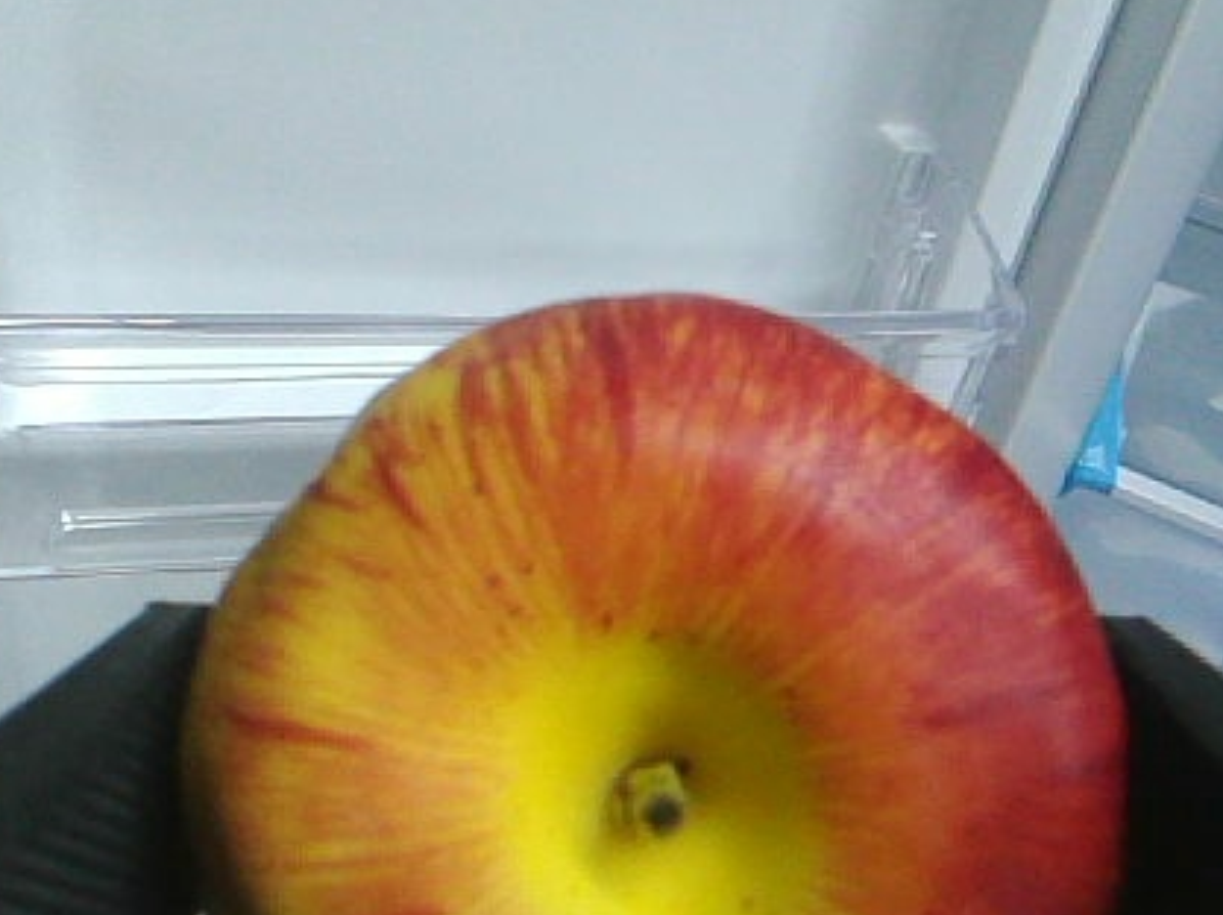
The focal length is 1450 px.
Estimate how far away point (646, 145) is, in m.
0.43
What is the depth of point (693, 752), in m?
0.10
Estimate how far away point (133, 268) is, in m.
0.41
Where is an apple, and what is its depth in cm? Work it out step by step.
Location: (655, 708)
Edges: (192, 699), (1118, 699)
Apparent size = 1118 - 192 = 926 px
True size: about 6.2 cm
Depth = focal length * true size / apparent size = 1450 * 6.2 / 926 = 9.7 cm
